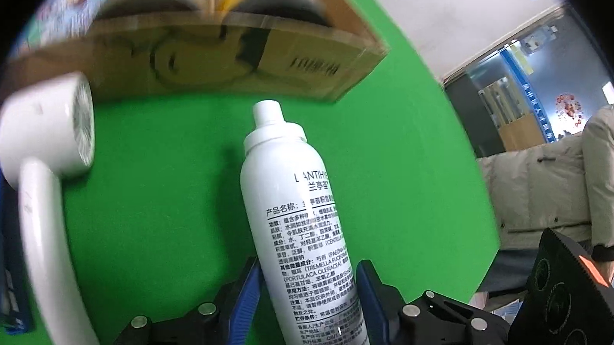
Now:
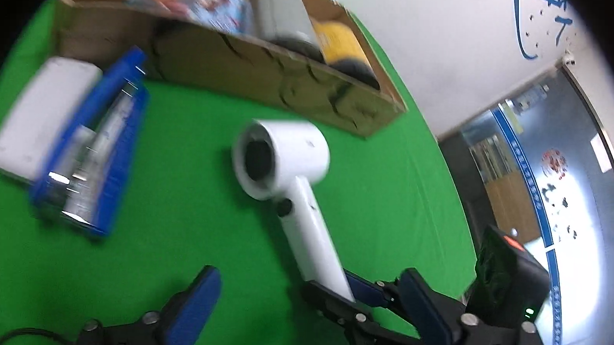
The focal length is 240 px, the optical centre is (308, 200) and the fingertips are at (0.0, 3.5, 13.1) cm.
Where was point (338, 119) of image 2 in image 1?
[272, 84]
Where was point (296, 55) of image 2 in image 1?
[142, 19]
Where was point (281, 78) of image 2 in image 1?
[147, 57]
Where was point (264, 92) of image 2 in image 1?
[141, 83]
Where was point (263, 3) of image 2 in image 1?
out of view
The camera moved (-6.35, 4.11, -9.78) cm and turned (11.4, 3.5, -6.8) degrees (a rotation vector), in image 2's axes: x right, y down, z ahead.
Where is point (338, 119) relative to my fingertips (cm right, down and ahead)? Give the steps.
Match in image 1: (272, 84)
Lens distortion: small
Without the rotation = (272, 84) rotated by (-11.4, -3.5, 6.8) degrees = (270, 134)
Parallax in x = 270 - 338 = -68 px
Pixels from centre = 270 - 308 = -38 px
Depth = (focal length * move right - pixels from centre * move ahead) / parallax = (240 * (-6.35) - (-38) * (-9.78)) / (-68) = (-1524 - 371.64) / (-68) = -1895.64 / (-68) = 27.9 cm
Right of the camera ≈ 3.7 cm
Down from the camera ≈ -9.9 cm
Offset = (right, down, depth) - fingertips = (3.7, -9.9, 27.9) - (0.0, 3.5, 13.1) = (3.7, -13.4, 14.8) cm
Between the fingers? no
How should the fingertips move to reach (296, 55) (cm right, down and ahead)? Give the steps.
Match in image 1: (142, 19)
Lens distortion: too large to triangulate
Depth ≈ 17.5 cm
Right of the camera ≈ -1.0 cm
Down from the camera ≈ -12.2 cm
Offset = (right, down, depth) - fingertips = (-1.0, -12.2, 17.5) - (0.0, 3.5, 13.1) = (-1.0, -15.7, 4.4) cm
Between the fingers? no
